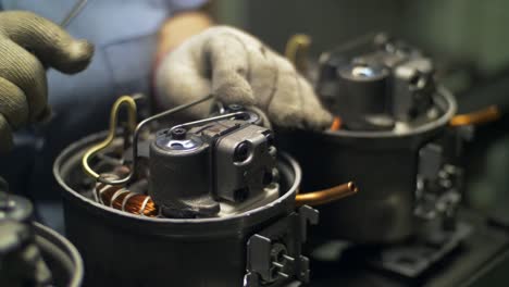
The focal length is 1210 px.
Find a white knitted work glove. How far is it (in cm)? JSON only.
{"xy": [238, 78], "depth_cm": 87.7}
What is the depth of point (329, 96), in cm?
98.3
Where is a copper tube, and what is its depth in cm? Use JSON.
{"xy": [326, 195], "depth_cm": 85.9}
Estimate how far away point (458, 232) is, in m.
1.024
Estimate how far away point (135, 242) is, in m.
0.813
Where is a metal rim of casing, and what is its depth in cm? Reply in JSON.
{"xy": [177, 223], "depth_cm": 79.4}
